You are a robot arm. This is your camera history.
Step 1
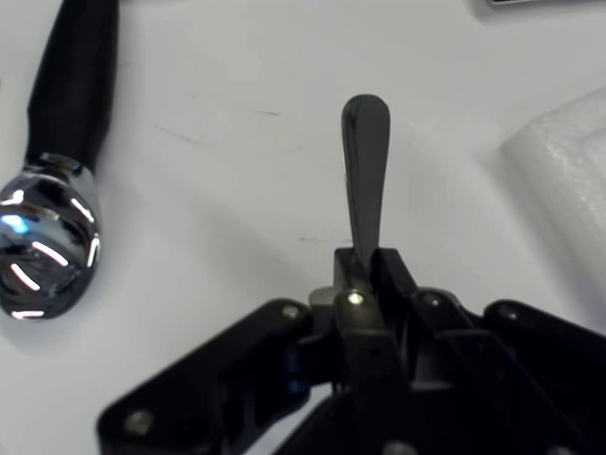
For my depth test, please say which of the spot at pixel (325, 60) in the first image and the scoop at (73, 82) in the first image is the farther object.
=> The spot at pixel (325, 60) in the first image
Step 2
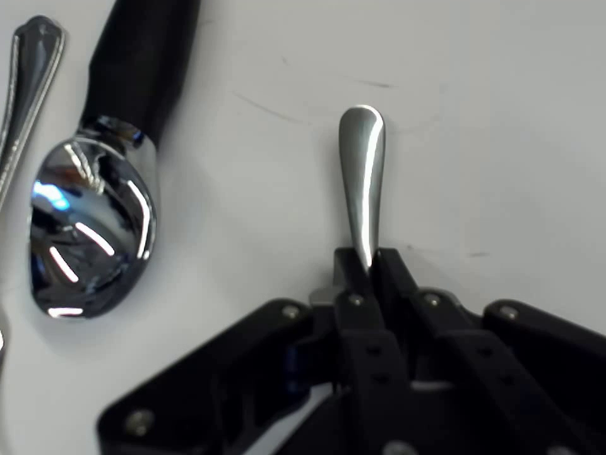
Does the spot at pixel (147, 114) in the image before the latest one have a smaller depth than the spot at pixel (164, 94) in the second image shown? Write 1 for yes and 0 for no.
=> 0
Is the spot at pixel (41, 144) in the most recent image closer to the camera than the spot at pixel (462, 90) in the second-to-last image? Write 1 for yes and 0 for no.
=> 1
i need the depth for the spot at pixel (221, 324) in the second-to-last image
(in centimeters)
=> ~22.0 cm
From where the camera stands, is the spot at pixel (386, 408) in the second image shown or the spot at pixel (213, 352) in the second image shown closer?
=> The spot at pixel (386, 408) in the second image shown
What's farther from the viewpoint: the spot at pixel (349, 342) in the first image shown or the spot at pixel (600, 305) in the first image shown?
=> The spot at pixel (600, 305) in the first image shown
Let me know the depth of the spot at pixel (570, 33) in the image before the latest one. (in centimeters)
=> ~31.5 cm
